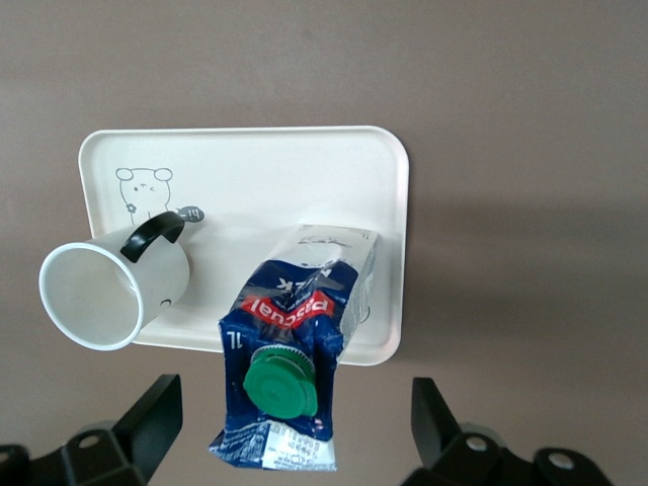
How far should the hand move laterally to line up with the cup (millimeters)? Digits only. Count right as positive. -197
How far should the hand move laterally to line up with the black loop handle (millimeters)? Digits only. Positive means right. -120
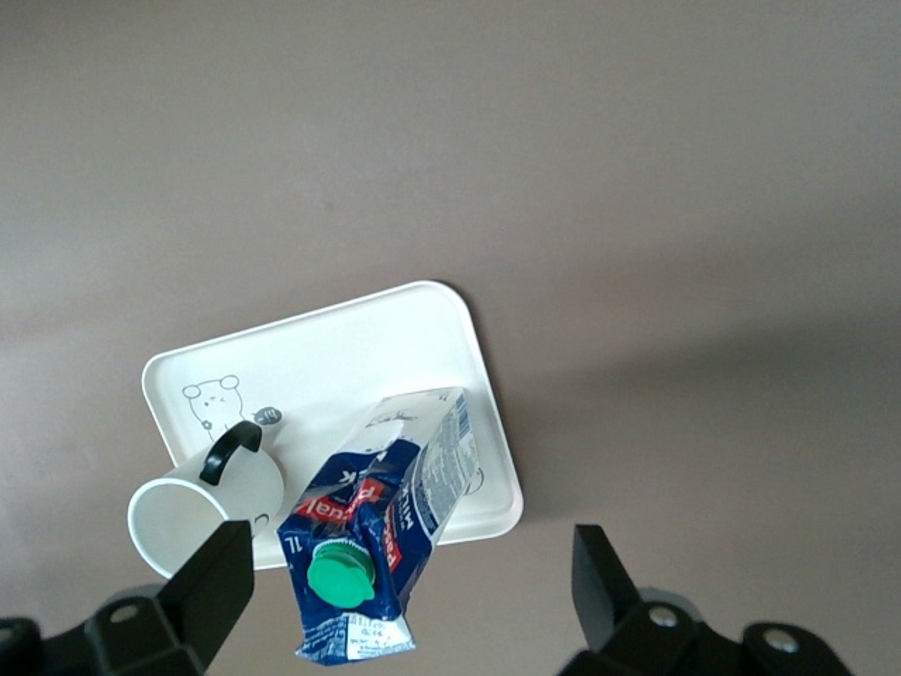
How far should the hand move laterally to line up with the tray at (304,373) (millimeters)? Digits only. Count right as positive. -111
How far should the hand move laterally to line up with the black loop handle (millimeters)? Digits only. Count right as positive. -152
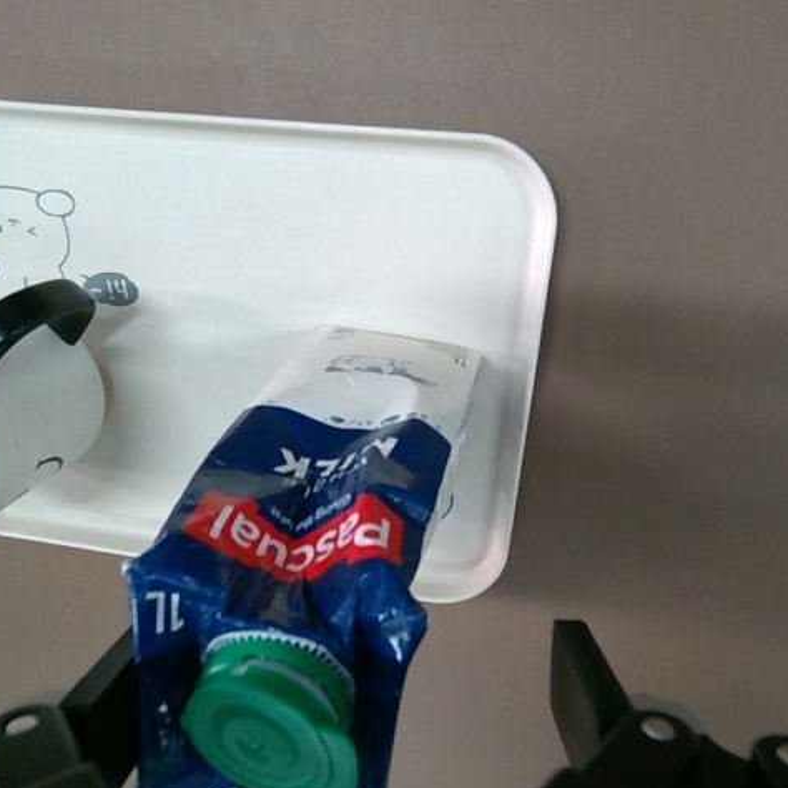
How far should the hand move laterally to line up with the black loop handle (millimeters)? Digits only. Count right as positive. -132
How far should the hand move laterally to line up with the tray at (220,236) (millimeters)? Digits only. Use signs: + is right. -73
